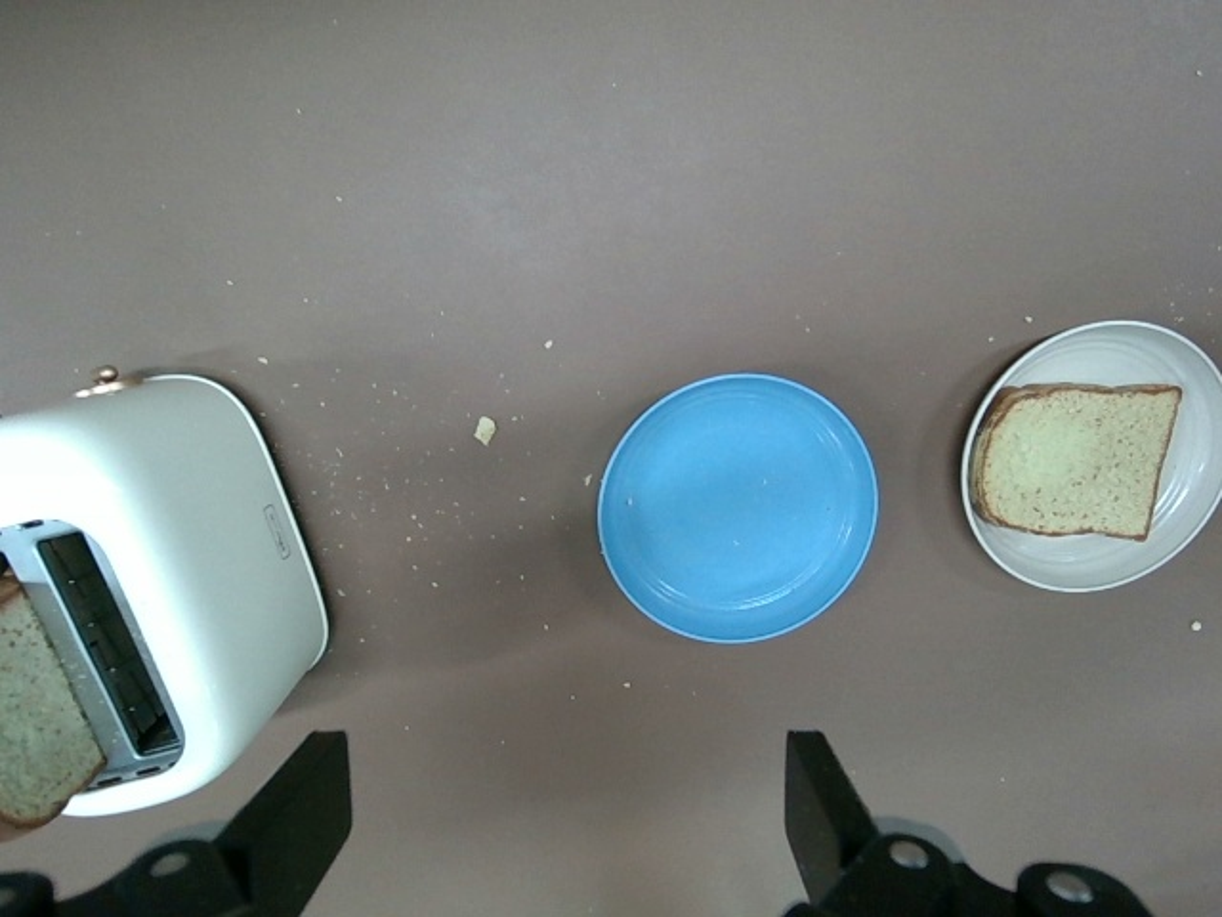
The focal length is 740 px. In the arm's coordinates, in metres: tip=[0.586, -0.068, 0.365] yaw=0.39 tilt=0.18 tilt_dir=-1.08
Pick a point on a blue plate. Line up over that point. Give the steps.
Blue plate: pixel (739, 488)
Spot straight below the gripper: (590, 414)
Offset right in the picture ≈ 0.106 m
Offset up in the picture ≈ -0.056 m
Picture right, in the arm's axes = (cos(yaw), sin(yaw)) = (cos(0.39), sin(0.39)) = (0.925, 0.380)
Picture up, in the arm's axes = (-sin(yaw), cos(yaw)) = (-0.380, 0.925)
Move = offset right × picture right + offset up × picture up = 0.106 × (0.925, 0.380) + (-0.056) × (-0.380, 0.925) = (0.119, -0.012) m
Target = tip + move = (0.586, -0.068) + (0.119, -0.012) = (0.705, -0.080) m
Length of the move = √(0.119² + (-0.012)²) = 0.120 m
Already lined up (within 0.02 m)? 0.120 ≥ 0.02, so no
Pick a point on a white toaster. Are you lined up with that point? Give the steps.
White toaster: pixel (155, 549)
Spot straight below the gripper: (590, 414)
Offset right in the picture ≈ -0.221 m
Offset up in the picture ≈ -0.032 m
Picture right, in the arm's axes = (cos(yaw), sin(yaw)) = (cos(0.39), sin(0.39)) = (0.925, 0.380)
Picture up, in the arm's axes = (-sin(yaw), cos(yaw)) = (-0.380, 0.925)
Move = offset right × picture right + offset up × picture up = -0.221 × (0.925, 0.380) + (-0.032) × (-0.380, 0.925) = (-0.192, -0.114) m
Target = tip + move = (0.586, -0.068) + (-0.192, -0.114) = (0.394, -0.182) m
Length of the move = √((-0.192)² + (-0.114)²) = 0.223 m
Lined up (within 0.02 m)? 0.223 ≥ 0.02, so no
